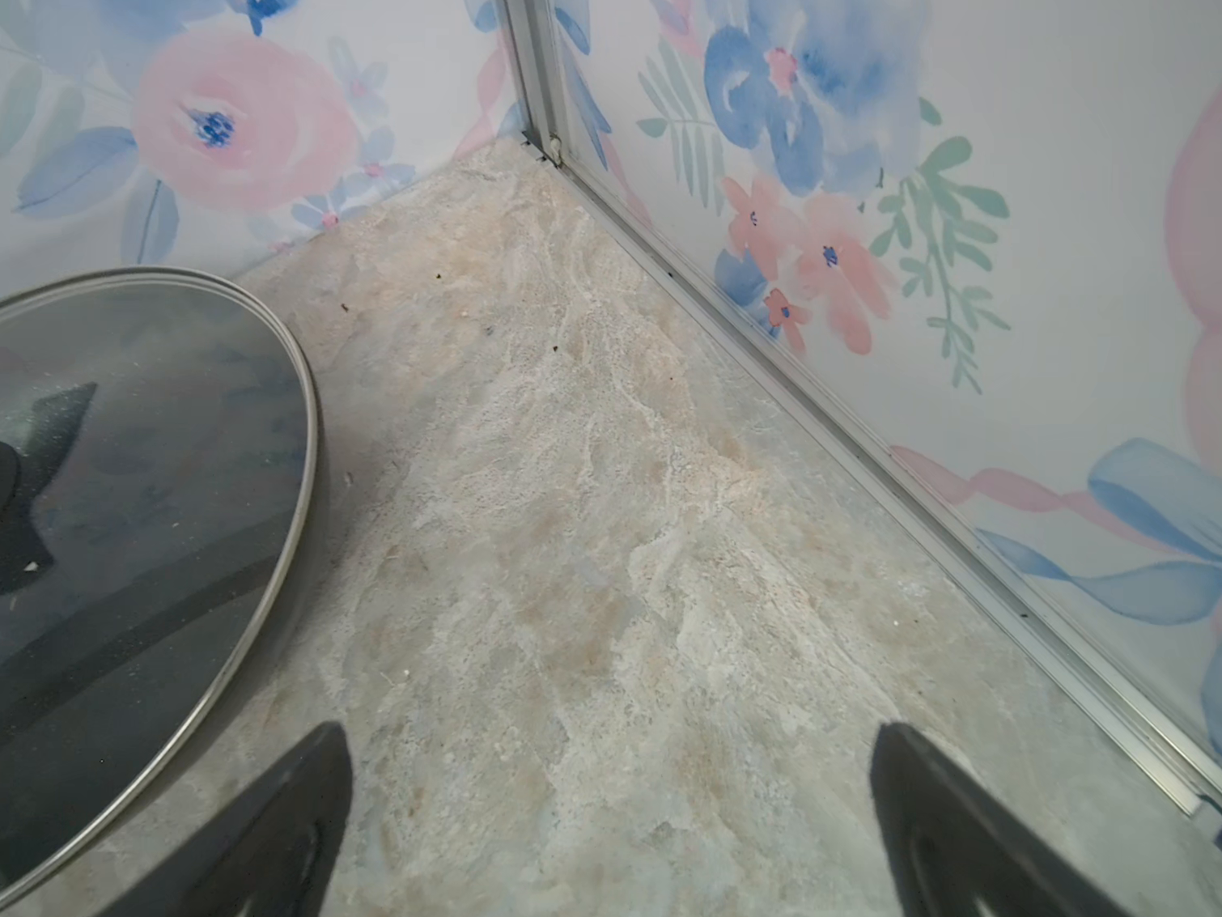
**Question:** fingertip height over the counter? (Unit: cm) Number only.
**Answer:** 20.7

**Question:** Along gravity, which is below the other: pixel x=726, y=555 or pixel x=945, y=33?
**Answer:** pixel x=726, y=555

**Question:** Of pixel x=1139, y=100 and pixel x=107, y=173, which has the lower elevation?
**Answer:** pixel x=107, y=173

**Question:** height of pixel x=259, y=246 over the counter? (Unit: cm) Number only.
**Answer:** 0.0

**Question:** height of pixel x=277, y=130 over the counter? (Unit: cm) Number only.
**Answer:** 7.2

